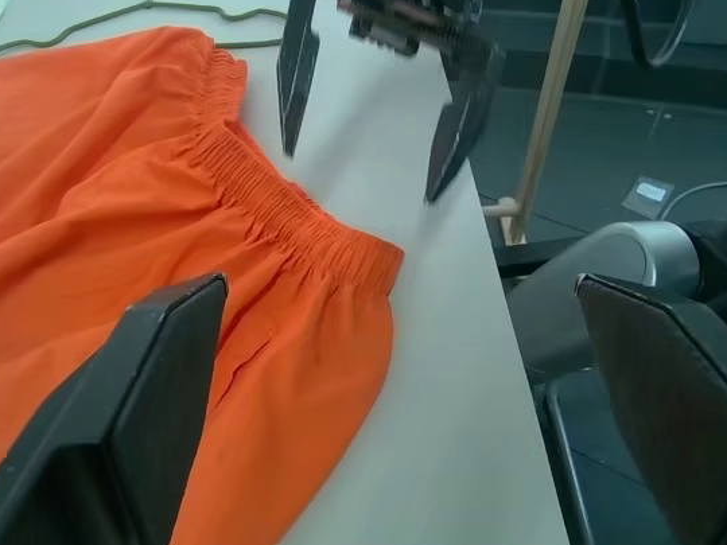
Check which of the spot at pixel (473, 479) and the spot at pixel (368, 311) is farther from the camera.
Options: the spot at pixel (368, 311) | the spot at pixel (473, 479)
the spot at pixel (368, 311)
Tell me which of the spot at pixel (14, 246) and the spot at pixel (107, 538) is more distant from the lens.
Options: the spot at pixel (14, 246) | the spot at pixel (107, 538)
the spot at pixel (14, 246)
Can you estimate how far the spot at pixel (473, 479) is from the spot at pixel (124, 105)?
Options: 320mm | 460mm
320mm
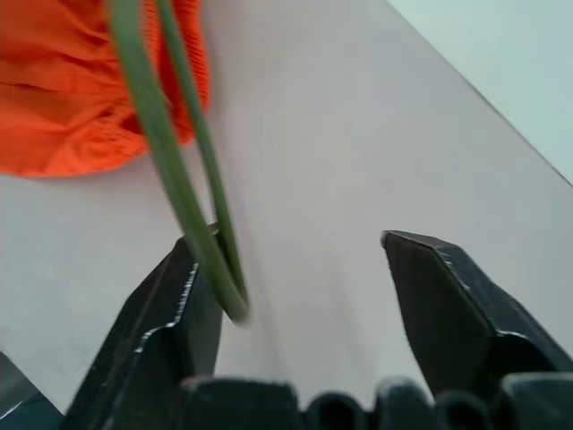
Check which of the spot at pixel (67, 187) and the spot at pixel (458, 291) is farther from the camera.
Options: the spot at pixel (67, 187) | the spot at pixel (458, 291)
the spot at pixel (67, 187)
Tell me which of the spot at pixel (534, 148) and the spot at pixel (413, 302) is more distant from the lens.
Options: the spot at pixel (413, 302) | the spot at pixel (534, 148)
the spot at pixel (534, 148)
Can you estimate how far the spot at pixel (451, 58) is from the spot at pixel (442, 296)?
Options: 382mm | 248mm
382mm
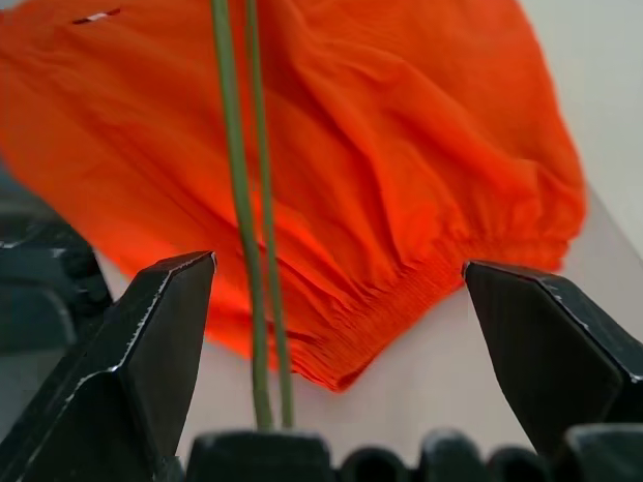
Check which of the spot at pixel (548, 384) and the spot at pixel (411, 52) is farther from the camera.
Options: the spot at pixel (548, 384) | the spot at pixel (411, 52)
the spot at pixel (411, 52)
Tell me which of the spot at pixel (320, 164) and the spot at pixel (591, 327) is more distant from the lens.
Options: the spot at pixel (320, 164) | the spot at pixel (591, 327)
the spot at pixel (320, 164)
Can you estimate how far the spot at pixel (591, 327) is from the spot at pixel (411, 52)?
Options: 581mm | 286mm
286mm
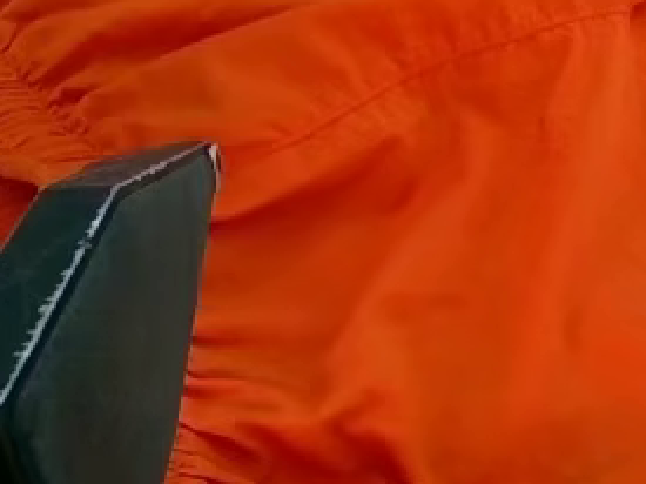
Check which of the spot at pixel (132, 417) and the spot at pixel (480, 8) is farther from the camera.
Options: the spot at pixel (132, 417) | the spot at pixel (480, 8)
the spot at pixel (480, 8)
Tell me which of the spot at pixel (280, 283) and the spot at pixel (31, 297) is more distant from the lens.
Options: the spot at pixel (280, 283) | the spot at pixel (31, 297)
the spot at pixel (280, 283)
Can you estimate how far the spot at pixel (31, 297) is from the spot at pixel (280, 283)?
Options: 125mm | 186mm
186mm
